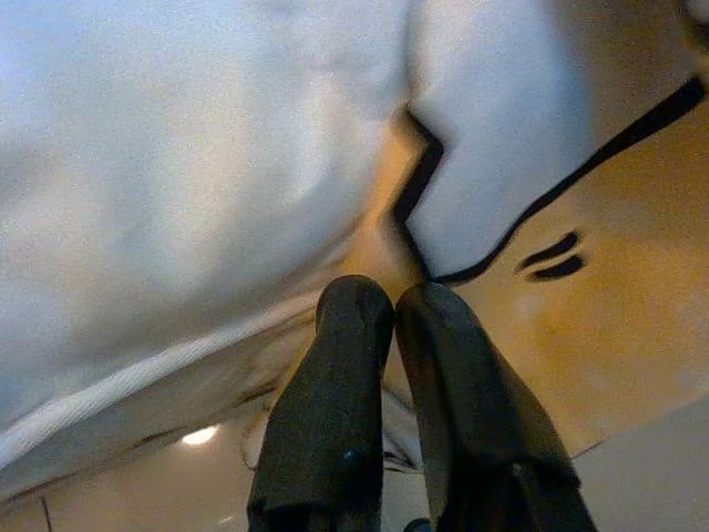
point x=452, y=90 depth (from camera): 3.5 inches
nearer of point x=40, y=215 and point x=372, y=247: Point x=40, y=215
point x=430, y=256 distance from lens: 4.4 inches
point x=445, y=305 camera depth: 3.5 inches
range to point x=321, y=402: 2.5 inches
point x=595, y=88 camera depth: 3.7 inches
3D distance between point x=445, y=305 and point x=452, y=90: 1.7 inches
